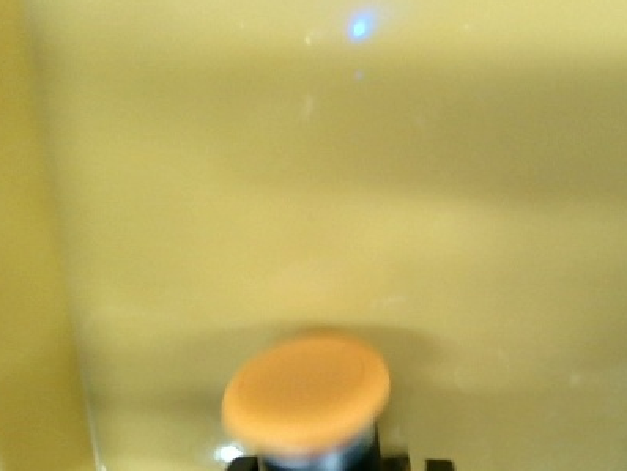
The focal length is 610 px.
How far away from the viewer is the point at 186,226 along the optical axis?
15.5cm

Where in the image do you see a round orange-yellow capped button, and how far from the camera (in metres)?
(307, 411), 0.129 metres

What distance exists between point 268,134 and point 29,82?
0.053m

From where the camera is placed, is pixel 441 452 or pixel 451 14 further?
pixel 441 452

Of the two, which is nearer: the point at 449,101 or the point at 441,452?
the point at 449,101

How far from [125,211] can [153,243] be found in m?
0.010

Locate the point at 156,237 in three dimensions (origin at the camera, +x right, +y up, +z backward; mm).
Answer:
(-38, -1, -157)

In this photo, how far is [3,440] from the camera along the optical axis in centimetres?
15.8

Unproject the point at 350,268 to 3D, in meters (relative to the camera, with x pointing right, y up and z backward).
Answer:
(0.010, -0.008, -0.155)

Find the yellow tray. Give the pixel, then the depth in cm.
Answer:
(400, 161), 14.3 cm

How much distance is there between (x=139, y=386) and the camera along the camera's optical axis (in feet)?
0.575

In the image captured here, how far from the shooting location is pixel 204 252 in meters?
0.157

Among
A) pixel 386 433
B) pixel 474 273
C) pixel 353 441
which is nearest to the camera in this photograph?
pixel 353 441

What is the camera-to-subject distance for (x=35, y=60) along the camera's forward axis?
0.143 metres

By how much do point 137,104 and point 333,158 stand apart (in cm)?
4.5

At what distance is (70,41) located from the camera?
5.56 inches

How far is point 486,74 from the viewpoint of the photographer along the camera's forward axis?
0.134m

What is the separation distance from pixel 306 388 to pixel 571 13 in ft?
0.329

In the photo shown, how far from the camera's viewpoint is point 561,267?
149 mm
